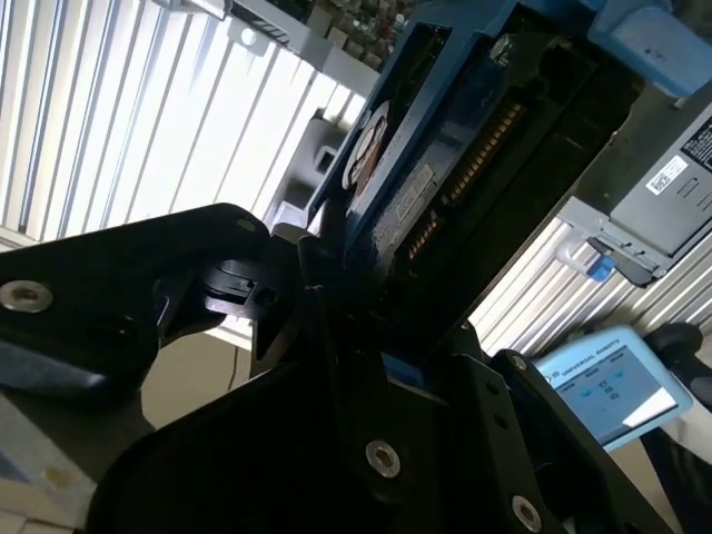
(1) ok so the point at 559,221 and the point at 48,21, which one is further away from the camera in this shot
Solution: the point at 559,221
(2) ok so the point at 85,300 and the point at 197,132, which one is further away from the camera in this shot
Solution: the point at 197,132
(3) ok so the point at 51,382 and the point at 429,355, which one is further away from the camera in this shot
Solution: the point at 429,355
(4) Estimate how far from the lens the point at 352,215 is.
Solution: 140 mm
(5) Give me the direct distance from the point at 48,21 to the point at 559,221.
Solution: 539 mm
